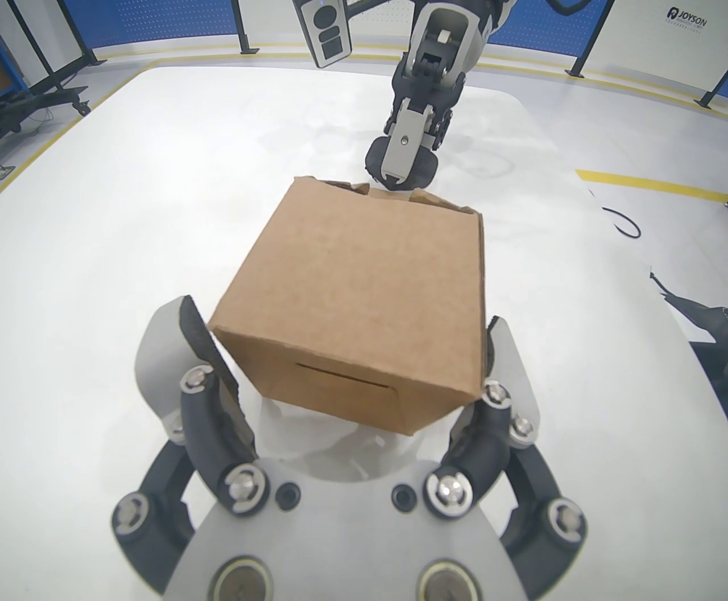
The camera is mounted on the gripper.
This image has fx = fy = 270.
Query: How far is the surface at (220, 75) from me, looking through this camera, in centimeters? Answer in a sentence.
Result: In this image, the depth of the surface at (220, 75) is roughly 38.7 centimetres.
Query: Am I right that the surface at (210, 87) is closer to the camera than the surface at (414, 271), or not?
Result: no
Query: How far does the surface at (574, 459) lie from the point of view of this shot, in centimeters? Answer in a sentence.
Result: The estimated depth of the surface at (574, 459) from the camera is 13.5 centimetres.
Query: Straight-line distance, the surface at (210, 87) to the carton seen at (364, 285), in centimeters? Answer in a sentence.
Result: The carton seen at (364, 285) lies at a distance from the surface at (210, 87) of about 44.9 centimetres.
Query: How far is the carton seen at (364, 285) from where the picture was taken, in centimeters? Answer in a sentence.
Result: The distance between the camera and the carton seen at (364, 285) comes out to 9.3 centimetres.
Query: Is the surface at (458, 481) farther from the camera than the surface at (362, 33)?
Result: no
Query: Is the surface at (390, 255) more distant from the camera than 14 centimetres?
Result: no
